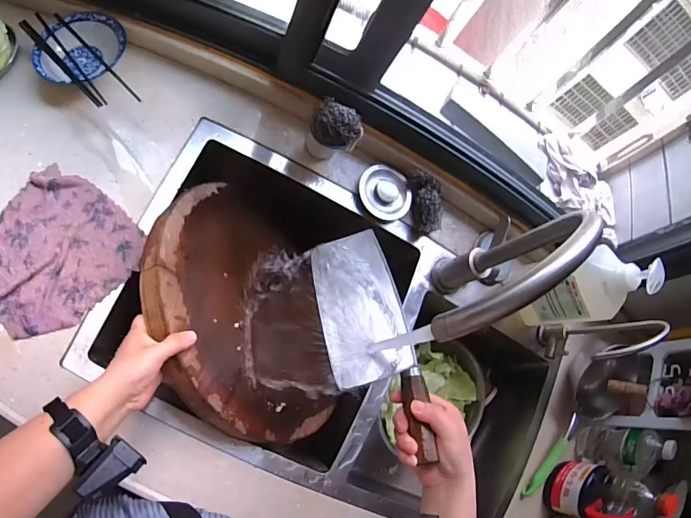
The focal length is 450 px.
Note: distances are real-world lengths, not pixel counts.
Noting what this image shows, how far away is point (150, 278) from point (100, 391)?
0.143m

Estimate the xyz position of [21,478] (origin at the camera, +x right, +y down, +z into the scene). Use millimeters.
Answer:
(-253, 189, 265)

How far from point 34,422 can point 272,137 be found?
0.506m

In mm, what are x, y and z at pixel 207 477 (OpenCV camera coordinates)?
(-162, 284, 506)

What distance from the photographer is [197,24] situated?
0.572 m

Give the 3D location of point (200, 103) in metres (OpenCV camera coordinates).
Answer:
(-0.206, -0.234, 0.611)

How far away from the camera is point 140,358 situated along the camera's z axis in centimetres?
40.3

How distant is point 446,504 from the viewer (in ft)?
1.315

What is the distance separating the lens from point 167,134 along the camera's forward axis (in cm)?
59.3

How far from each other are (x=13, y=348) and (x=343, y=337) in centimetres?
42.0

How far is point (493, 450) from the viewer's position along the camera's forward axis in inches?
30.84

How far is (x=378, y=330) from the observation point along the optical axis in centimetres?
49.8

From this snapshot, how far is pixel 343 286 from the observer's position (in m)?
0.528

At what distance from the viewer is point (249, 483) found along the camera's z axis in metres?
0.518

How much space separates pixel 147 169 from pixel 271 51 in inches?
9.76

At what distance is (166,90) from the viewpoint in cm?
59.3
